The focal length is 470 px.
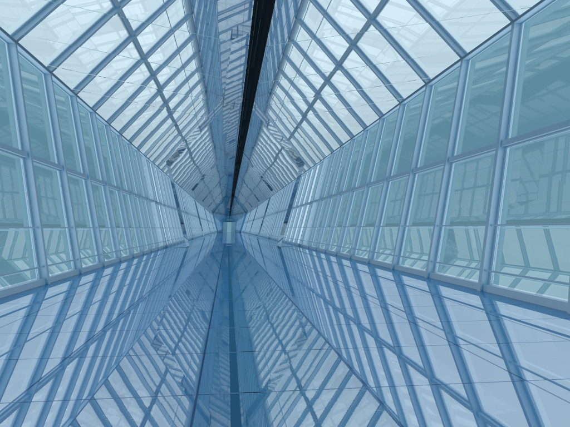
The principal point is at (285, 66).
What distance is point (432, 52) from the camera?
9519mm

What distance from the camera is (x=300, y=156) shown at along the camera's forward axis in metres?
22.4

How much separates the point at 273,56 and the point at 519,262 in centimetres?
3429

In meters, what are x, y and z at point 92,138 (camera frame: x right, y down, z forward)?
(-11.79, 4.37, 28.81)

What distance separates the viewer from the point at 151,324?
4701 mm

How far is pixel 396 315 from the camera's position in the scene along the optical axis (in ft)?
16.8

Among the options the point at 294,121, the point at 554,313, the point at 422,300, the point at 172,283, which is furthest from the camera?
the point at 294,121

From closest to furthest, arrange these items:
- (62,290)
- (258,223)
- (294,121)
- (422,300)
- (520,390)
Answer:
(520,390) → (422,300) → (62,290) → (294,121) → (258,223)

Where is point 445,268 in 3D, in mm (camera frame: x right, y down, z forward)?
(9958, 12507, 29225)

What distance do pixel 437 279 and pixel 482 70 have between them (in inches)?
1424

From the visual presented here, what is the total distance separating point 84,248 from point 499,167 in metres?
21.2

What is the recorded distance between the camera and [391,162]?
13.6 metres

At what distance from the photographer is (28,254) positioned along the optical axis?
78.9 feet

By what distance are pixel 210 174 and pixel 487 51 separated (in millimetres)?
28633

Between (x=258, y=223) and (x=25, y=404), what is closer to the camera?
(x=25, y=404)

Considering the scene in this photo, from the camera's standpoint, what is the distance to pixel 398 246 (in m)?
11.0

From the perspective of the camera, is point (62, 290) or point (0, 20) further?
point (0, 20)

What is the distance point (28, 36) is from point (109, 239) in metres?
18.1

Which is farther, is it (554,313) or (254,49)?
(254,49)

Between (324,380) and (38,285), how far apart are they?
673 centimetres

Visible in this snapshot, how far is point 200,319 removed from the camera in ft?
16.2

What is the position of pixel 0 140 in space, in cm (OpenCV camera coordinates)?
(-1801, 467, 2987)

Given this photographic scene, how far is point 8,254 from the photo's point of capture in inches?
984
